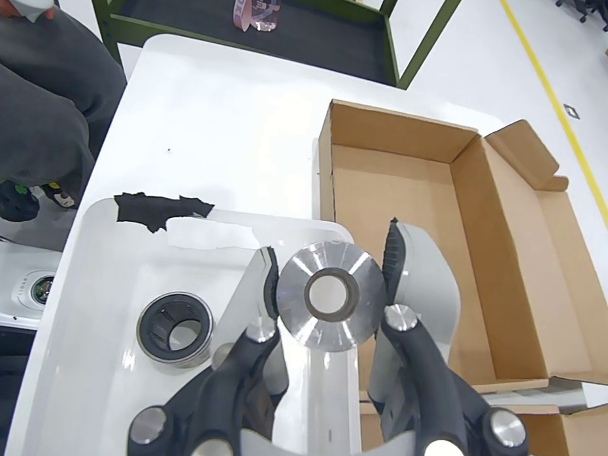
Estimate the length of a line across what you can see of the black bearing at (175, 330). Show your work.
Real size ≈ 5.2 cm
Edge pixels: (175, 292), (175, 363)
Size in pixels = 363 - 292 = 71 px
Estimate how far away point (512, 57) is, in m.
2.054
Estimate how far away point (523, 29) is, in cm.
234.1
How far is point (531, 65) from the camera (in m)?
2.102
